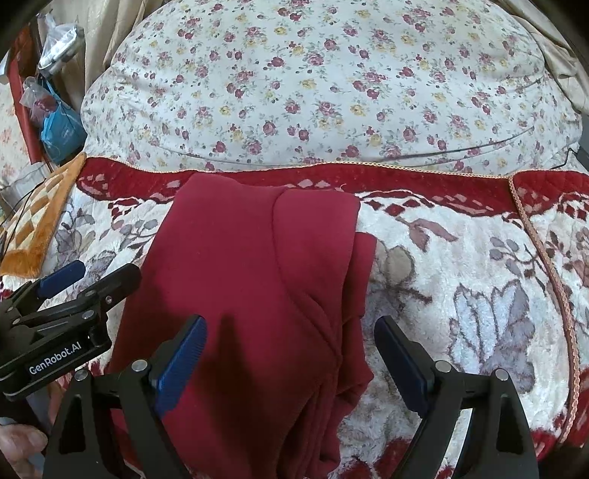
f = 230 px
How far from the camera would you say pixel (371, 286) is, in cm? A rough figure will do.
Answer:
The distance between the lens and pixel (371, 286) is 20 cm.
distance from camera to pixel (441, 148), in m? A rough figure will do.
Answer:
The camera is separated from pixel (441, 148) by 0.35 m.
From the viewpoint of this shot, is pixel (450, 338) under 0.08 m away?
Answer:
No.
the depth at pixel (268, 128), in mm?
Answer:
Pixel (268, 128) appears at a camera distance of 410 mm.
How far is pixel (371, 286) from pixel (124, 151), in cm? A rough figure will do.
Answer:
Straight-line distance, pixel (371, 286) to pixel (124, 151): 68 cm.
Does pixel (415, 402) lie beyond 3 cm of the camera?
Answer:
Yes.
